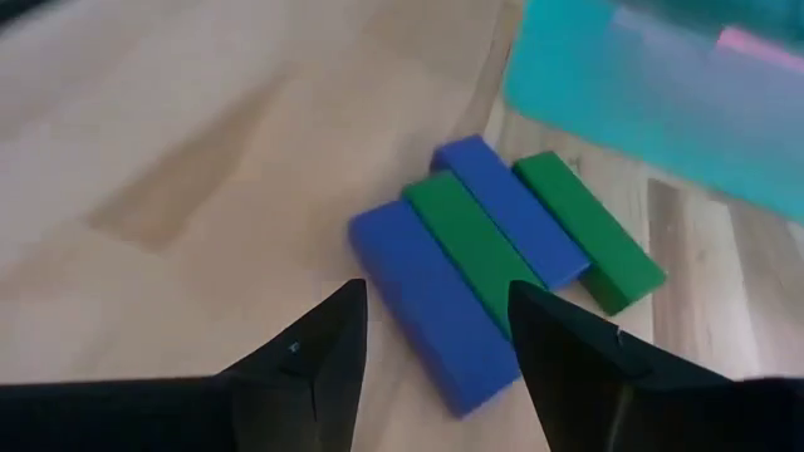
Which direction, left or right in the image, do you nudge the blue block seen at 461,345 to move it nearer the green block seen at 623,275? Right.
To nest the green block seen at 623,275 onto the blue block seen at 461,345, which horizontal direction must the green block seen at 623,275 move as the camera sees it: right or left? Left.
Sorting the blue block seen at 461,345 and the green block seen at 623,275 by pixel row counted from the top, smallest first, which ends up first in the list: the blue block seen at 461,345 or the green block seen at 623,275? The green block.
